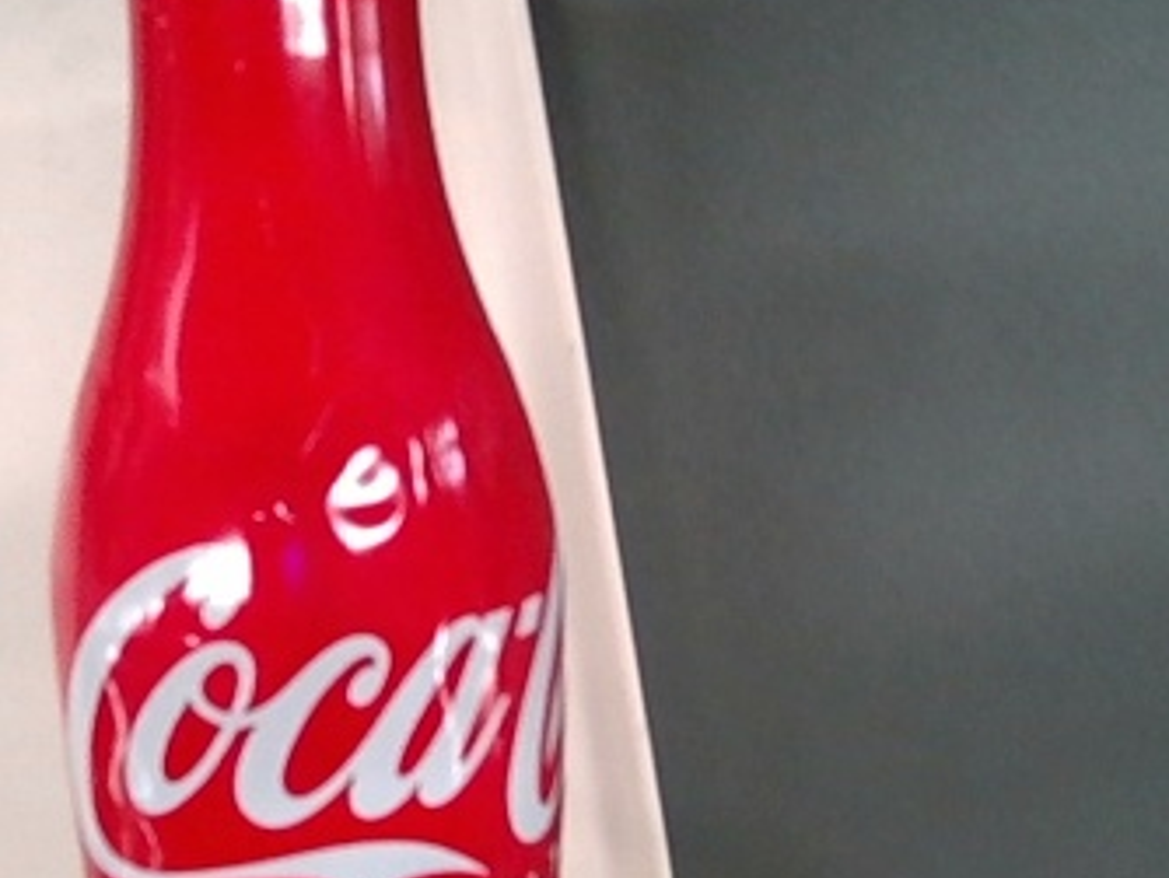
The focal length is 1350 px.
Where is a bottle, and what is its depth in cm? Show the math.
Position in the image: (306, 568)
Opposite edges: (61, 519), (551, 519)
Apparent span = 551 − 61 = 490 px
Physical span ≈ 4.3 cm
Depth = focal length × physical span ÷ apparent span = 1350 × 4.3 ÷ 490 = 11.8 cm
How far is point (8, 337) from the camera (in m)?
0.247
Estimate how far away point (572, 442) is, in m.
0.248
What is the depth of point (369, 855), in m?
0.113
